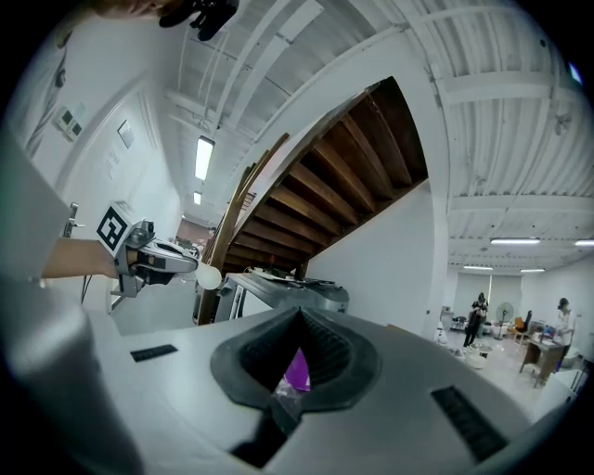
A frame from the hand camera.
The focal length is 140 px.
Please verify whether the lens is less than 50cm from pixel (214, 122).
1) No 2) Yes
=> 1)
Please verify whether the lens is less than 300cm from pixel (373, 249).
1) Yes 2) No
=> 1)
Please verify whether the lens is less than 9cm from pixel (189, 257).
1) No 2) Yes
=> 1)
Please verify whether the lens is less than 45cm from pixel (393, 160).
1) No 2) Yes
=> 1)
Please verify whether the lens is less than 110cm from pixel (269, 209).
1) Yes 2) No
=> 2)
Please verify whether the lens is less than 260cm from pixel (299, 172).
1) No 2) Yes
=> 2)
